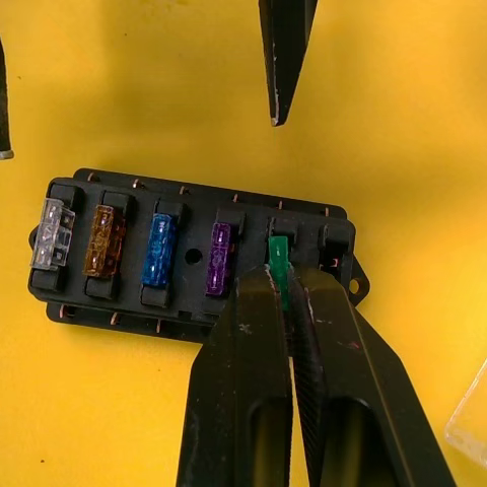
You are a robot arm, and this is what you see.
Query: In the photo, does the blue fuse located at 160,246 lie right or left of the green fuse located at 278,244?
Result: Left.
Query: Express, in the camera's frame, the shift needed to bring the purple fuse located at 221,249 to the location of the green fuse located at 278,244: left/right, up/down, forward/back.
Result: 1.6 cm to the right / 0.2 cm up / 0.9 cm back.
